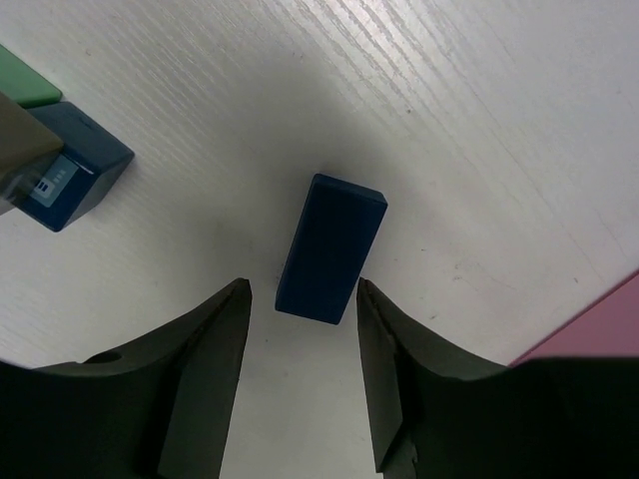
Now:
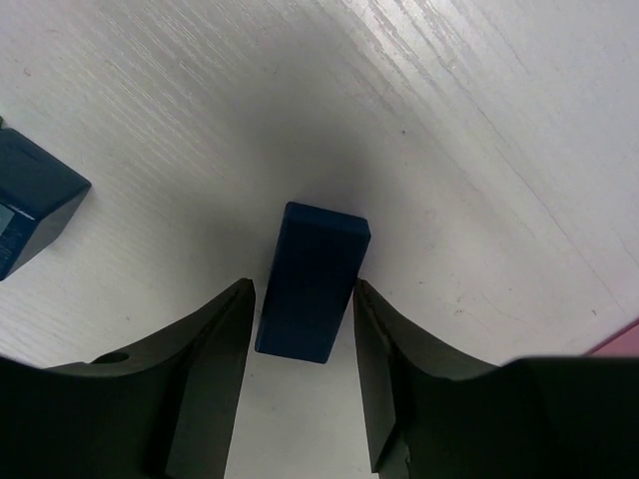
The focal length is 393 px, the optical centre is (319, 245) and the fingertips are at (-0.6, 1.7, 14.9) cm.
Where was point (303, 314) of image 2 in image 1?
[320, 274]
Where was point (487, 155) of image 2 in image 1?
[481, 134]
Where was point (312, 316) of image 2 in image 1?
[328, 276]
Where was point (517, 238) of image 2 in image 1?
[508, 210]
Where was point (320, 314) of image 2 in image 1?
[336, 274]
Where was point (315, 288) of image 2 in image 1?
[332, 250]
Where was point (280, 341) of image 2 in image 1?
[298, 300]
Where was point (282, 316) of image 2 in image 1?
[301, 275]
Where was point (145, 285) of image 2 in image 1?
[173, 249]
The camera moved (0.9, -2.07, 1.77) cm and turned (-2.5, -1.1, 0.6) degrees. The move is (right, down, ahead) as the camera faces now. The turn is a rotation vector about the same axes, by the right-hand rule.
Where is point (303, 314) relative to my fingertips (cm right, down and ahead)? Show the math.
Match in image 1: (320, 274)
Lens distortion: small
Corrected for the turn = (320, 274) rotated by (2.5, 1.1, -0.6) degrees = (328, 257)
Shift in y = 257 − 314 = -57 px
Pixels from centre = 257 − 245 = 12 px
Depth = (focal length × move down − pixels from centre × move ahead) ÷ shift = (393 × (-2.07) − 12 × 1.77) ÷ (-57) = (-813.51 − 21.24) ÷ (-57) = -834.75 ÷ (-57) = 14.6 cm
Right of the camera = (x − centre x) × depth ÷ focal length = (303 − 319) × 14.6 ÷ 393 = -0.6 cm
Down from the camera = (y − centre y) × depth ÷ focal length = (314 − 245) × 14.6 ÷ 393 = 2.6 cm
From the fingertips = (right, down, depth) − fingertips = (-0.6, 2.6, 14.6) − (-0.6, 1.7, 14.9) = (0.0, 0.9, -0.3) cm
If I closed now, would that point be between the fingertips? yes
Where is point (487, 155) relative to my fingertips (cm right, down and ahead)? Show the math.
Match in image 1: (481, 134)
Lens distortion: small
Corrected for the turn = (481, 134) rotated by (2.5, 1.1, -0.6) degrees = (491, 112)
Shift in y = 112 − 155 = -43 px
Pixels from centre = 112 − 245 = -133 px
Depth = (focal length × move down − pixels from centre × move ahead) ÷ shift = (393 × (-2.07) − (-133) × 1.77) ÷ (-43) = (-813.51 − (-235.41)) ÷ (-43) = -578.1 ÷ (-43) = 13.4 cm
Right of the camera = (x − centre x) × depth ÷ focal length = (487 − 319) × 13.4 ÷ 393 = 5.7 cm
Down from the camera = (y − centre y) × depth ÷ focal length = (155 − 245) × 13.4 ÷ 393 = -3.1 cm
From the fingertips = (right, down, depth) − fingertips = (5.7, -3.1, 13.4) − (-0.6, 1.7, 14.9) = (6.3, -4.8, -1.5) cm
If I closed now, would that point be between the fingertips? no
